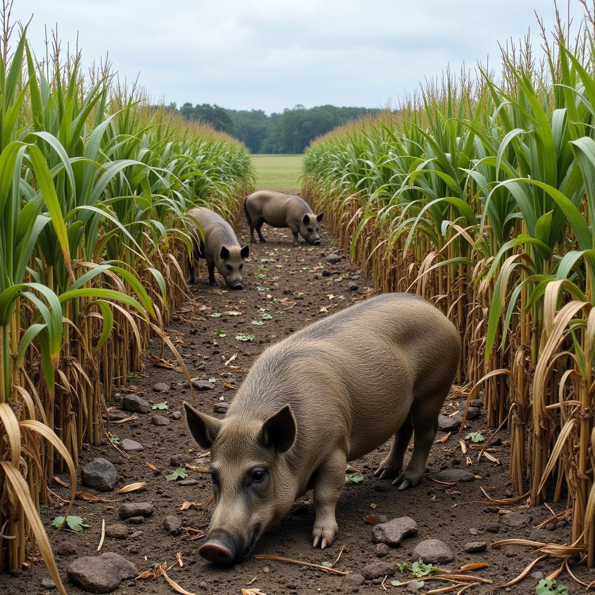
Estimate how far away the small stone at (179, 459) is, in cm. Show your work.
Endpoints: (169, 460), (192, 459)
Real span ≈ 11.9 cm
Span in the image = √((192 − 169)² + (460 − 459)²) = 23 px
Focal length ≈ 690 px
Distance from the camera = focal length × real span / span in the image = 690 × 11.9 / 23 = 357.0 cm
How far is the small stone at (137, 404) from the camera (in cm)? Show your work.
Endpoints: (121, 399), (150, 409)
Real span ≈ 18.2 cm
Span in the image = √((150 − 121)² + (409 − 399)²) = 31 px
Distance from the camera = focal length × real span / span in the image = 690 × 18.2 / 31 = 405.1 cm
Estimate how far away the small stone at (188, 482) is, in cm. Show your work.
Endpoints: (176, 482), (199, 482)
Real span ≈ 11.1 cm
Span in the image = 199 − 176 = 23 px
Distance from the camera = focal length × real span / span in the image = 690 × 11.1 / 23 = 333.0 cm
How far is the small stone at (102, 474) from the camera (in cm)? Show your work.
Endpoints: (80, 475), (118, 475)
Real span ≈ 17.7 cm
Span in the image = 118 − 80 = 38 px
Distance from the camera = focal length × real span / span in the image = 690 × 17.7 / 38 = 321.4 cm
